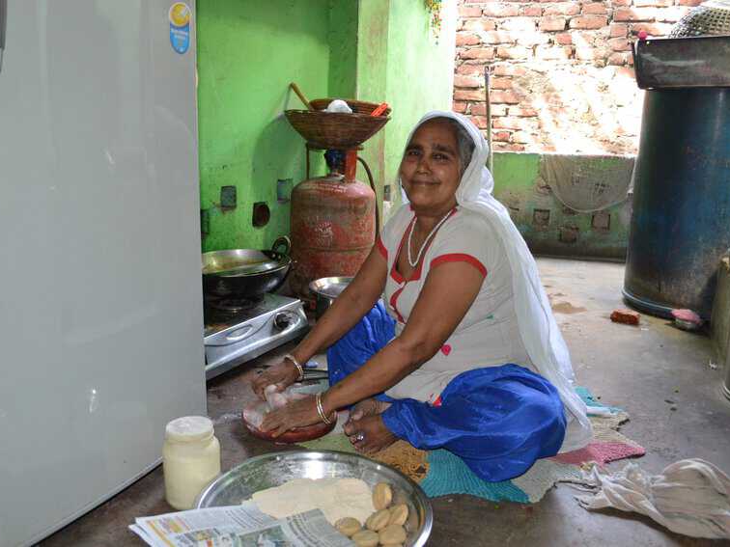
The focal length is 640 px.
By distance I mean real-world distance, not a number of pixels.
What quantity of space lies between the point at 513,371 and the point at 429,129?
2.42ft

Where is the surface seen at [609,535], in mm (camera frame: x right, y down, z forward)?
(632, 678, 1647)

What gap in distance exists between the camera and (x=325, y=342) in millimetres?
2131

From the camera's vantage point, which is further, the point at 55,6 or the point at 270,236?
the point at 270,236

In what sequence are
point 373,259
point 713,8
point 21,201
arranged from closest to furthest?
point 21,201, point 373,259, point 713,8

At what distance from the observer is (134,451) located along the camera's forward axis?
1733 mm

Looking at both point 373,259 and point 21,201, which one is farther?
point 373,259

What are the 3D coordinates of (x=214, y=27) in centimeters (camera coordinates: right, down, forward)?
(-70, -115, 297)

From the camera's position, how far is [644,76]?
347 cm

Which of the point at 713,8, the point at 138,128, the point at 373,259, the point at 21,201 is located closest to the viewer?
the point at 21,201

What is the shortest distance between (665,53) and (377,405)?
2.53 metres

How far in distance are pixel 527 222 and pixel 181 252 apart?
14.1 ft

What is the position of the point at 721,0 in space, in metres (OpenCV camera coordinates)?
(1.90, -1.46, 3.40)

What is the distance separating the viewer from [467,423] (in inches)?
69.4

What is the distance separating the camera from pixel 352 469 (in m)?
1.69

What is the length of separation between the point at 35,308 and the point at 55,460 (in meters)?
0.38

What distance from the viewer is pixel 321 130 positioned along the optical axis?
3.23 m

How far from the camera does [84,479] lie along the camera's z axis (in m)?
1.58

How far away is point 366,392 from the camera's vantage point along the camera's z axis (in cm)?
173

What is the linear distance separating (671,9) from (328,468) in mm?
5437

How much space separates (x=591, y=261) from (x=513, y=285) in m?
3.73

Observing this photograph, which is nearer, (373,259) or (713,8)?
(373,259)

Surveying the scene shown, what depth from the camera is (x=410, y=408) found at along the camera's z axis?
1.89 m
